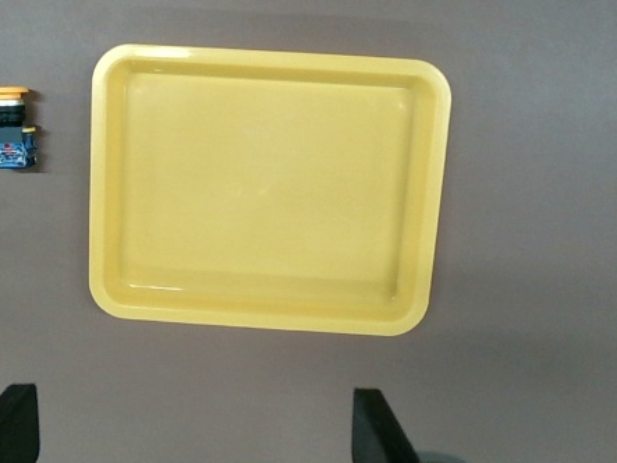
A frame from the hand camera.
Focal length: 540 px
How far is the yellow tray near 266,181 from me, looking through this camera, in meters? About 0.535 meters.
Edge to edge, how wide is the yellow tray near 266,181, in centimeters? About 33.2 centimeters.
